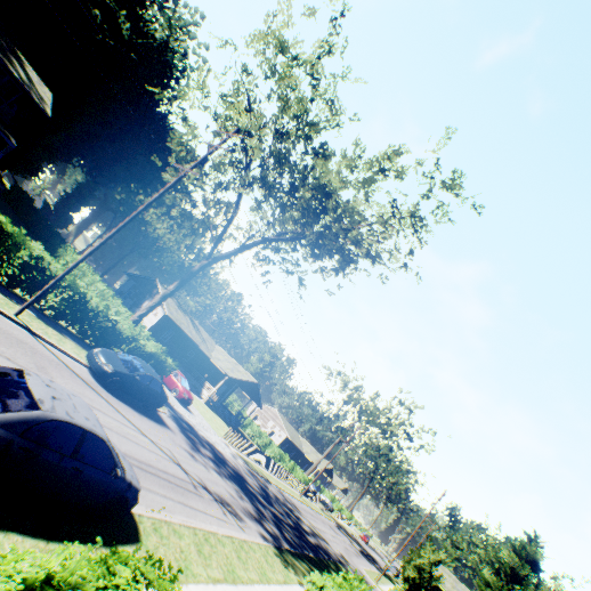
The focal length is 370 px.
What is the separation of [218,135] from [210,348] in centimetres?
3306

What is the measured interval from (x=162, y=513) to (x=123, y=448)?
8.86ft

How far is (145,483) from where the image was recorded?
10.6 meters

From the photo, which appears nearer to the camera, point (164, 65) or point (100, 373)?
point (100, 373)

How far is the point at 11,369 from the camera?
608 cm

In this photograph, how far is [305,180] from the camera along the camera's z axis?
2117cm

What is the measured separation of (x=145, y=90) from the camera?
51813 mm

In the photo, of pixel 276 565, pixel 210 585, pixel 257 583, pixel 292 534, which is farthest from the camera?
pixel 292 534

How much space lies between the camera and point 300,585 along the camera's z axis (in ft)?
47.0

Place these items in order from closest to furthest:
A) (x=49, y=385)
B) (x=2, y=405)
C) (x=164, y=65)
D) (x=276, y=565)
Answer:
(x=2, y=405), (x=49, y=385), (x=276, y=565), (x=164, y=65)

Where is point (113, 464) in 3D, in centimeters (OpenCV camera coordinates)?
(-361, 337, 677)

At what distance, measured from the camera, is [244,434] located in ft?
180

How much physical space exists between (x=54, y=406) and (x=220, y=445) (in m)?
23.7

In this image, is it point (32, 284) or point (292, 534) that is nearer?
point (32, 284)

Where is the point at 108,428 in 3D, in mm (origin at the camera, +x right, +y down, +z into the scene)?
(-6389, 4570, 11777)

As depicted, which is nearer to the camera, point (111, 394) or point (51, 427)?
point (51, 427)

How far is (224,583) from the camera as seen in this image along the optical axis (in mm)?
9073

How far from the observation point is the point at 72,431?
19.5 feet

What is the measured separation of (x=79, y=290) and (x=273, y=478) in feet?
93.7

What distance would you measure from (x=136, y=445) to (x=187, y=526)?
3.80 metres

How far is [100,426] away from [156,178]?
51.8 metres

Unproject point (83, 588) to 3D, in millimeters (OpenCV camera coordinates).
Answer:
(-1950, 2698, 3044)

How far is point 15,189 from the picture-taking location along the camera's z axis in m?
50.6
